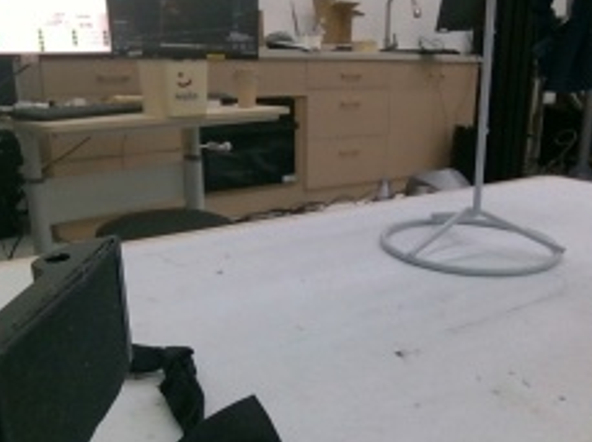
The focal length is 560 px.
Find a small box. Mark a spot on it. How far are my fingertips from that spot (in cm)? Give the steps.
Where the fingertips would meet: pixel (358, 275), depth ~ 11.4 cm
Small box: pixel (174, 78), depth ~ 147.6 cm
Forward = object depth - fingertip depth = 147.6 - 11.4 = 136.2 cm
Right of the fingertips ~ -36.9 cm
Down from the fingertips ~ -42.6 cm
Distance = sqrt(forward**2 + right**2 + down**2) = sqrt(136.2**2 + (-36.9)**2 + (-42.6)**2) = 147.4 cm
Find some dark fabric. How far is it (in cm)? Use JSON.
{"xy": [570, 50], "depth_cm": 39.2}
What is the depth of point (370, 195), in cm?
333.0
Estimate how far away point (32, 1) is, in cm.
152.8
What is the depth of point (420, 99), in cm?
333.5
